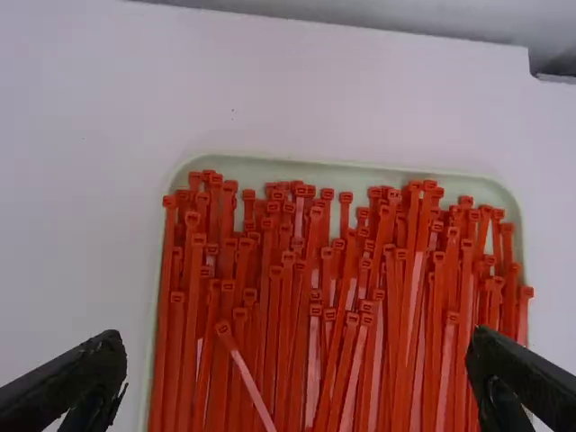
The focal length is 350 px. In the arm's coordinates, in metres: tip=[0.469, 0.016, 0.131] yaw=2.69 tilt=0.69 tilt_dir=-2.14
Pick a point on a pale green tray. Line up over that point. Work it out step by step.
Pale green tray: at (190, 172)
Where the gripper would land: (276, 319)
Error right in the image: about -0.062 m
Error up in the image: about 0.101 m
Image right, in the arm's axes = (cos(yaw), sin(yaw)) = (cos(2.69), sin(2.69)) = (-0.900, 0.436)
Image up, in the arm's axes = (-sin(yaw), cos(yaw)) = (-0.436, -0.900)
Move = error right * image right + error up * image up = -0.062 * (-0.900, 0.436) + 0.101 * (-0.436, -0.900) = (0.012, -0.118) m
New position = tip + move = (0.469, 0.016) + (0.012, -0.118) = (0.481, -0.102) m
Distance to move = sqrt(0.012^2 + (-0.118)^2) = 0.119 m
Lined up already (within 0.02 m)? 0.119 >= 0.02, so no
